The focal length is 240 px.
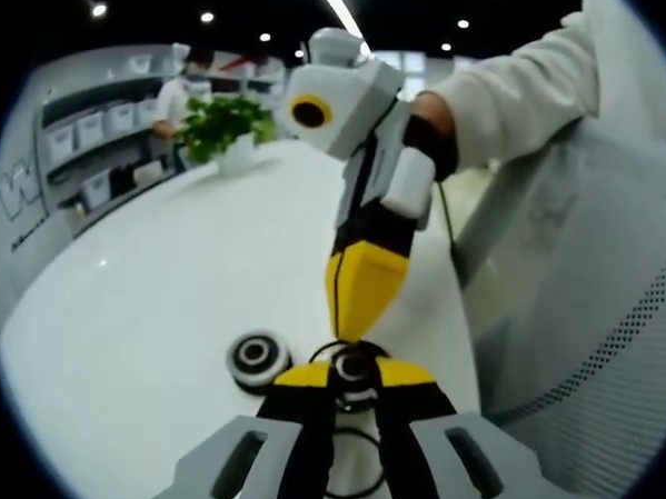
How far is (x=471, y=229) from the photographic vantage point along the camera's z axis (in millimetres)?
224

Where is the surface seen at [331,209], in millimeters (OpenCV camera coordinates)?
(-2, -63, 367)

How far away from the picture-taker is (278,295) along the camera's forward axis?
0.677 feet

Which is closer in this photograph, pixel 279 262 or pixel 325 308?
pixel 325 308

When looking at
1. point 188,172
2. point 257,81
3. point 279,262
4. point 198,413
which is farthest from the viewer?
point 257,81

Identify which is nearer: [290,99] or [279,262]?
[290,99]

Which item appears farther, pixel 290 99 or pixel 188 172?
pixel 188 172

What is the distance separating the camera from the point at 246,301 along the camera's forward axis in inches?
7.92

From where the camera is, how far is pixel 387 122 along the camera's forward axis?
122mm

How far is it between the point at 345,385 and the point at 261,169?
75.5cm

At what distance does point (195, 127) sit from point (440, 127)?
2.432 feet

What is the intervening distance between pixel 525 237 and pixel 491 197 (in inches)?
2.57

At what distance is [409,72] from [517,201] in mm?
5262

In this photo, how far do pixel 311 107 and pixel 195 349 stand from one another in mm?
196

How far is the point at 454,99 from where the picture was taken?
0.138 m

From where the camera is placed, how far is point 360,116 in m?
0.126

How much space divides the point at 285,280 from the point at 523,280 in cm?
21.6

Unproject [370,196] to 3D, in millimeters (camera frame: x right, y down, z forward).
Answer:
(18, -26, 113)

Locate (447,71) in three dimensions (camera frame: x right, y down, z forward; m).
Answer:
(2.304, -3.726, 3.443)

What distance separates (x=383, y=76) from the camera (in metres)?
0.114

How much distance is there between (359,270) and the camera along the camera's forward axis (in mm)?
101

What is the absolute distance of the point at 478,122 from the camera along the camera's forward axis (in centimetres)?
13.9

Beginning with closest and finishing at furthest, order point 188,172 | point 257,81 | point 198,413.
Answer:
point 198,413
point 188,172
point 257,81
